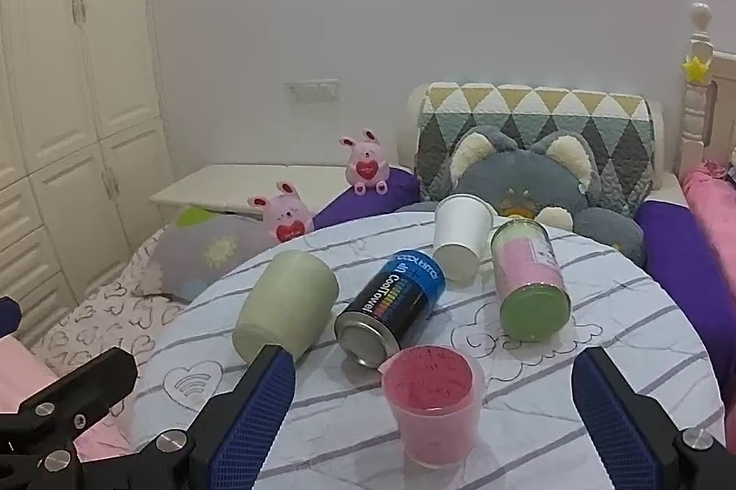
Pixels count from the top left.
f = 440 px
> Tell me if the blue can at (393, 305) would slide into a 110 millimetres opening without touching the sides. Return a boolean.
true
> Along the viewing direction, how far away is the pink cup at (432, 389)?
The depth is 280 millimetres.
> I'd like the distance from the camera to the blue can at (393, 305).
About 364 millimetres from the camera.
